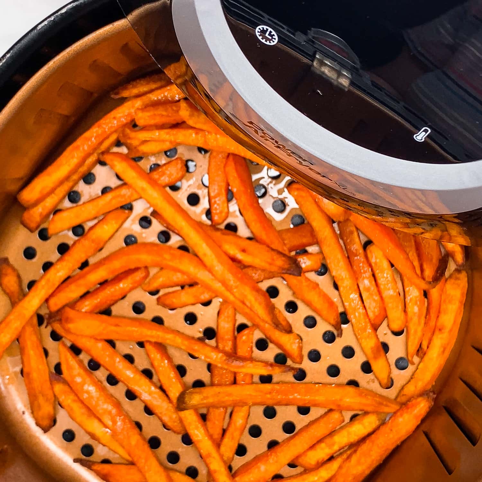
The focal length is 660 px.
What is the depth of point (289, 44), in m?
0.189
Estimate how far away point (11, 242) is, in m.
0.307
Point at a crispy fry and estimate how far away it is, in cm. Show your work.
Position in the image: (160, 336)
Endpoints: (61, 315), (291, 370)
Apparent size = √((291 − 61)² + (370 − 315)²) = 236 px
Actual size ≈ 10.2 cm
Depth = focal length × actual size / apparent size = 660 × 10.2 / 236 = 28.5 cm
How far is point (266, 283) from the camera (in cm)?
31.0
